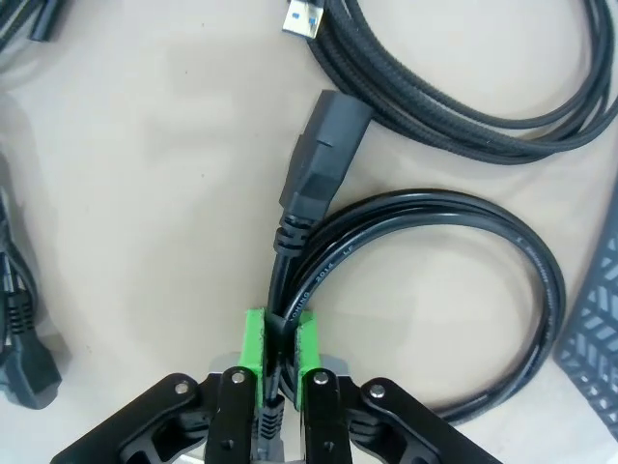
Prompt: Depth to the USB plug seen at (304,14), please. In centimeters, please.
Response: ~10.6 centimetres.

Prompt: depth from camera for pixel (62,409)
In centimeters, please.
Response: ~16.5 centimetres.

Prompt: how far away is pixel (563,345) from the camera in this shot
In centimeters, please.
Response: ~17.5 centimetres.

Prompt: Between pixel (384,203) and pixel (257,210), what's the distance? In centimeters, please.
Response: ~5.0 centimetres.

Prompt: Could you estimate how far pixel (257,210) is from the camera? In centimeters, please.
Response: ~13.7 centimetres.

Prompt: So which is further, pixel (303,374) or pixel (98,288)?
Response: Pixel (98,288).

